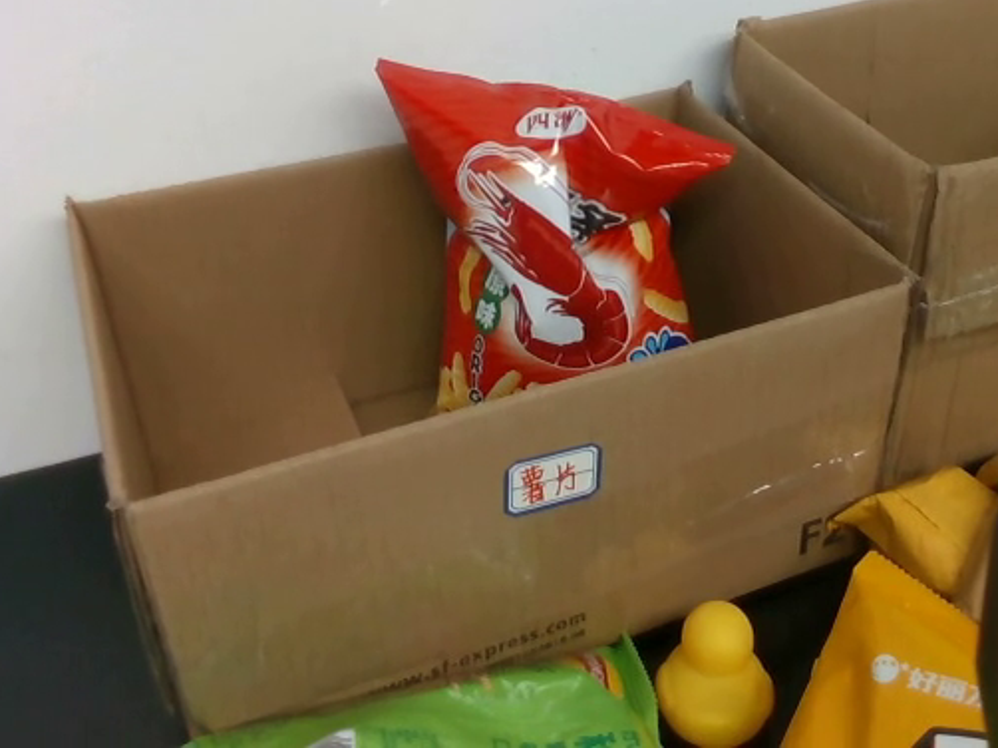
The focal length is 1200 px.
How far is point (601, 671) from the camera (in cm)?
47.7
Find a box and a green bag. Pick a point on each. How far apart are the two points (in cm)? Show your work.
Box: at (329, 540), depth ~ 39.6 cm
Green bag: at (589, 699), depth ~ 43.0 cm
Difference across the image ~ 10.6 cm
Depth difference = 43.0 - 39.6 = 3.4 cm
Straight-line distance = sqrt(difference across the image**2 + depth difference**2) = sqrt(10.6**2 + 3.4**2) = 11.1 cm
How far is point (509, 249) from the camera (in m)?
0.529
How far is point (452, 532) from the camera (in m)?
0.422
